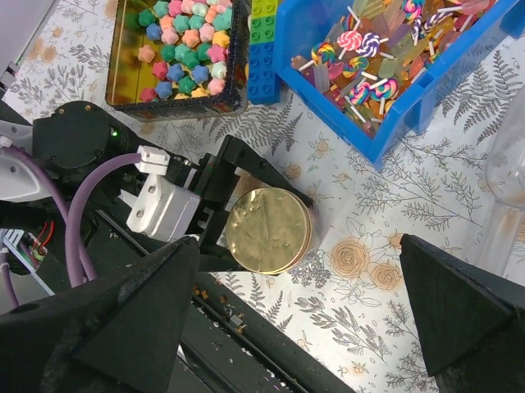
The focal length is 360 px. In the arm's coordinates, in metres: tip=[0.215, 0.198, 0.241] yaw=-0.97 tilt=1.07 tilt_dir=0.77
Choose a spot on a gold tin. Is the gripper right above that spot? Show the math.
Gold tin: pixel (269, 233)
Going straight down, the gripper lands at: (368, 254)
Offset right in the image ≈ -0.084 m
Offset up in the image ≈ 0.019 m
Image right, in the arm's axes = (cos(yaw), sin(yaw)) = (cos(-0.97), sin(-0.97)) = (0.565, -0.825)
Image up, in the arm's axes = (-sin(yaw), cos(yaw)) = (0.825, 0.565)
Move = offset right * image right + offset up * image up = -0.084 * (0.565, -0.825) + 0.019 * (0.825, 0.565) = (-0.032, 0.080) m
Goal = tip + move = (0.215, 0.198) + (-0.032, 0.080) = (0.183, 0.278) m
Distance to move = sqrt((-0.032)^2 + 0.080^2) = 0.086 m
Lined up (within 0.02 m)? 0.086 >= 0.02, so no
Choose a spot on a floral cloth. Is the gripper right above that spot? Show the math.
Floral cloth: pixel (336, 304)
Going straight down, the gripper lands at: (368, 254)
Offset right in the image ≈ -0.035 m
Offset up in the image ≈ -0.053 m
Image right, in the arm's axes = (cos(yaw), sin(yaw)) = (cos(-0.97), sin(-0.97)) = (0.565, -0.825)
Image up, in the arm's axes = (-sin(yaw), cos(yaw)) = (0.825, 0.565)
Move = offset right * image right + offset up * image up = -0.035 * (0.565, -0.825) + (-0.053) * (0.825, 0.565) = (-0.064, -0.001) m
Goal = tip + move = (0.215, 0.198) + (-0.064, -0.001) = (0.151, 0.197) m
Distance to move = sqrt((-0.064)^2 + (-0.001)^2) = 0.064 m
Lined up (within 0.02 m)? 0.064 >= 0.02, so no
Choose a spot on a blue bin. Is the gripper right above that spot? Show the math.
Blue bin: pixel (308, 16)
Going straight down, the gripper lands at: (368, 254)
Offset right in the image ≈ -0.039 m
Offset up in the image ≈ 0.223 m
Image right, in the arm's axes = (cos(yaw), sin(yaw)) = (cos(-0.97), sin(-0.97)) = (0.565, -0.825)
Image up, in the arm's axes = (-sin(yaw), cos(yaw)) = (0.825, 0.565)
Move = offset right * image right + offset up * image up = -0.039 * (0.565, -0.825) + 0.223 * (0.825, 0.565) = (0.162, 0.158) m
Goal = tip + move = (0.215, 0.198) + (0.162, 0.158) = (0.377, 0.356) m
Distance to move = sqrt(0.162^2 + 0.158^2) = 0.226 m
Lined up (within 0.02 m)? 0.226 >= 0.02, so no
